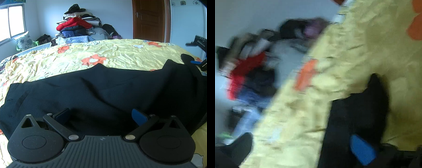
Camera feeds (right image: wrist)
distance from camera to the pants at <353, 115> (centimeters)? 16.1 cm.
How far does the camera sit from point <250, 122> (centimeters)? 97.8 cm.
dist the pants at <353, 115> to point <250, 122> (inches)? 37.4 in.
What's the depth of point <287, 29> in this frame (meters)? 2.061 m.
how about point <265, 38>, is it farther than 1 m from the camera Yes.
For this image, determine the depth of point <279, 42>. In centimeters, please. 191.9 cm.
